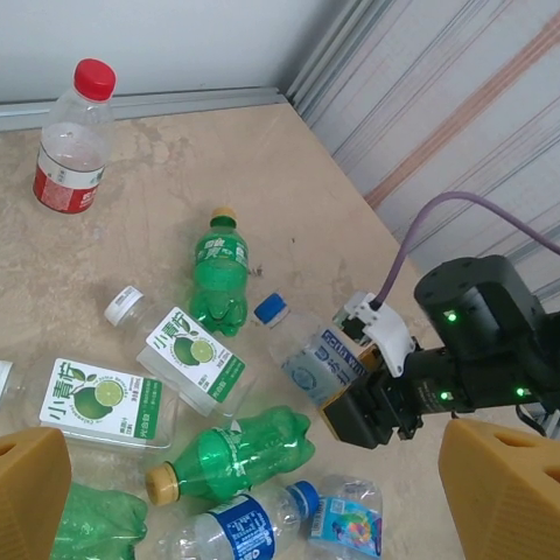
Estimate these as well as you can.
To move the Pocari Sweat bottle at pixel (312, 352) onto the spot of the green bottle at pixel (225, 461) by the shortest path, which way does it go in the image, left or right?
left
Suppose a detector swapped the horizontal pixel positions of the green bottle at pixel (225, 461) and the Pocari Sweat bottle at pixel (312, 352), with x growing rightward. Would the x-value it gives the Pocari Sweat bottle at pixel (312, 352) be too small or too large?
too small
